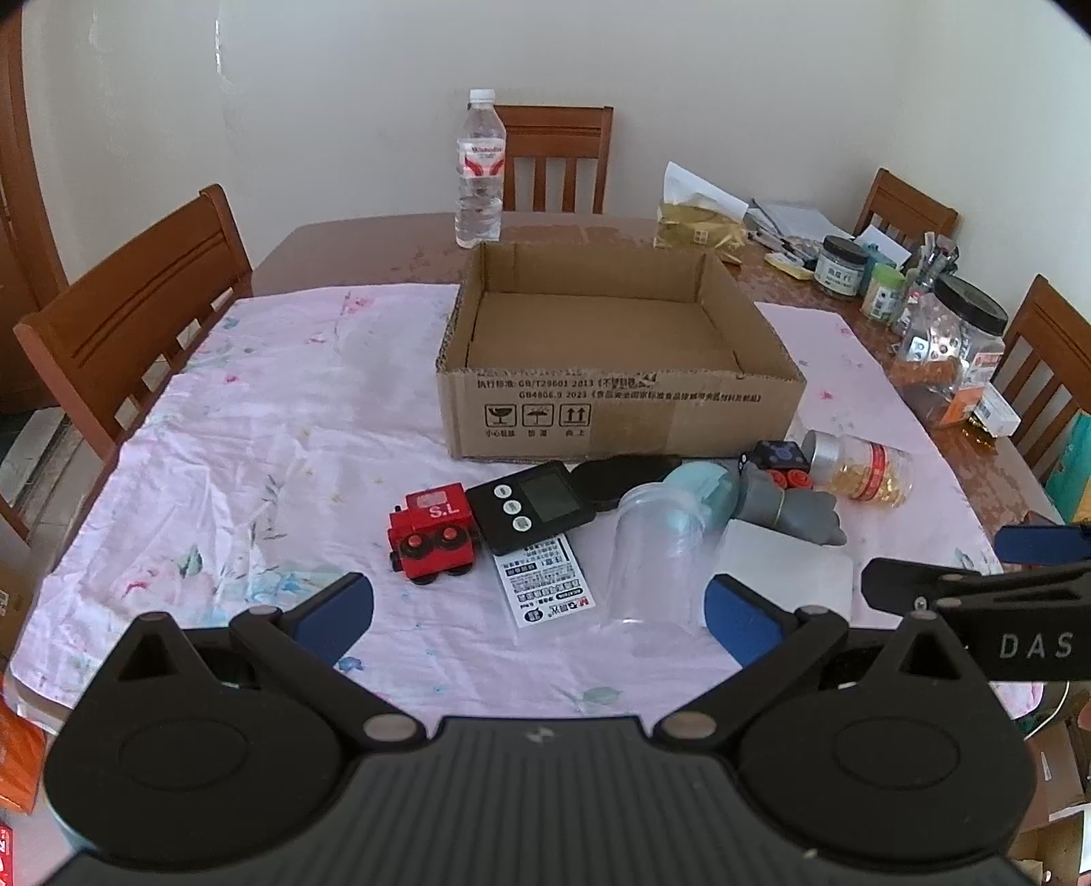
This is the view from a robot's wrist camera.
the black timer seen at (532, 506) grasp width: 6.4 centimetres.
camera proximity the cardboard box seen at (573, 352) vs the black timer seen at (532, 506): The black timer.
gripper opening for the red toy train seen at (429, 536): 5.0 centimetres.
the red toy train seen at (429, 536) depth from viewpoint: 28.1 centimetres.
